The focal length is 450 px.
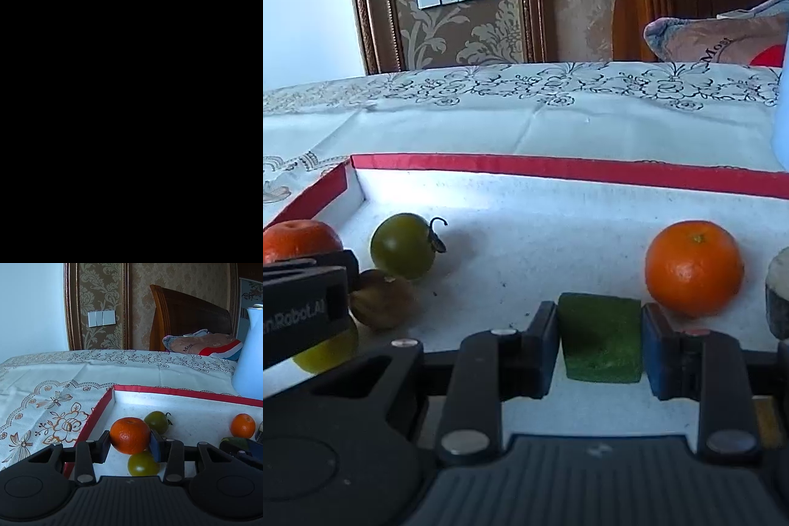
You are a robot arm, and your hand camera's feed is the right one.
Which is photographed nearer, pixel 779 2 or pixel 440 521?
pixel 440 521

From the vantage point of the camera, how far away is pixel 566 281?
221 millimetres

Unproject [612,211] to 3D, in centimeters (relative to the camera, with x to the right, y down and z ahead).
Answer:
(4.8, -2.9, 24.9)

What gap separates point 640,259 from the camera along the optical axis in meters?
0.223

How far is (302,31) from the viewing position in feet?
2.540

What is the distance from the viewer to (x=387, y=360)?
89 mm

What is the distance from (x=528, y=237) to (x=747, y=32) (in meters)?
0.949

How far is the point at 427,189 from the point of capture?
0.926 ft

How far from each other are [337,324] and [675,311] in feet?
0.441

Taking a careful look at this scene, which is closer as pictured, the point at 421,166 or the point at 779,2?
the point at 421,166

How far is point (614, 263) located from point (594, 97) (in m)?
0.246

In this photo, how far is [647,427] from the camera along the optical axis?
156 mm

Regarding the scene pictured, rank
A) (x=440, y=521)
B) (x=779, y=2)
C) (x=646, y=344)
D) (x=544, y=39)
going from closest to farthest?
(x=440, y=521) → (x=646, y=344) → (x=544, y=39) → (x=779, y=2)

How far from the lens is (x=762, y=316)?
0.598ft

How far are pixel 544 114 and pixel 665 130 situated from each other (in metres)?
0.111

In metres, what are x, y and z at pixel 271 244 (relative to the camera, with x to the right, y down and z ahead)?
(-0.110, -0.004, 0.173)

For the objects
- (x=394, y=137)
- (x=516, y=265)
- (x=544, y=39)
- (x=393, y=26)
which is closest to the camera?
(x=516, y=265)

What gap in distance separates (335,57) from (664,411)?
0.935m

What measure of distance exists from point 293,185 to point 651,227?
0.966 ft

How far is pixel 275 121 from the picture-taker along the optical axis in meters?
0.494

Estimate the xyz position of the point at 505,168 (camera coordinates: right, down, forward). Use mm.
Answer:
(-13, -54, 259)

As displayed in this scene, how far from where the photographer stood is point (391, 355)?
90mm

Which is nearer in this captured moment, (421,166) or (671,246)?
(671,246)
